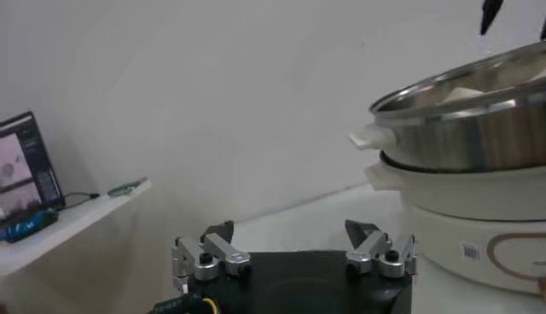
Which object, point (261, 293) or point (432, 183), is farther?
point (432, 183)

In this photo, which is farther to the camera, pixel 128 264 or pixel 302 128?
pixel 128 264

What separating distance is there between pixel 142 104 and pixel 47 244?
41.4cm

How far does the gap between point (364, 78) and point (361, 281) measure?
23.31 inches

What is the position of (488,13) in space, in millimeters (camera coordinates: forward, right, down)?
(389, 298, -205)

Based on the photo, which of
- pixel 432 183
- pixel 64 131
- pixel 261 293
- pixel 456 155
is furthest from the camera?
pixel 64 131

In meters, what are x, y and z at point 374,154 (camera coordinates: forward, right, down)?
(0.698, 0.247, -0.012)

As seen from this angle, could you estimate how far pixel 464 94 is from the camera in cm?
39.8

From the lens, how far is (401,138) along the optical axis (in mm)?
322

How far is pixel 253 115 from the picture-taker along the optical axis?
0.699 meters

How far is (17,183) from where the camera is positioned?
0.715 metres

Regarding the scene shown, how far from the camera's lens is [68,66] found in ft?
2.330

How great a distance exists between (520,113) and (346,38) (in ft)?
1.549

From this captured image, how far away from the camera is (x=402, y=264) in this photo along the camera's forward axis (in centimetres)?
15.0

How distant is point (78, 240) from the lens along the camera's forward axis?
2.752 feet

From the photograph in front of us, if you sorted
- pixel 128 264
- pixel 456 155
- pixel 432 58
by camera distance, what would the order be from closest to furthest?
1. pixel 456 155
2. pixel 432 58
3. pixel 128 264

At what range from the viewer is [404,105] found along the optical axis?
458mm

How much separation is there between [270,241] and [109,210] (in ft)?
1.051

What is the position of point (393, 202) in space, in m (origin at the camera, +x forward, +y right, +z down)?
(0.572, 0.242, 0.088)

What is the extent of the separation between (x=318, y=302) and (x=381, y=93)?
62.0cm

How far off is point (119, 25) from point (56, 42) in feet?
0.573

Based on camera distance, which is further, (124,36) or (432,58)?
(124,36)

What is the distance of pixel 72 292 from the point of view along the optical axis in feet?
2.910
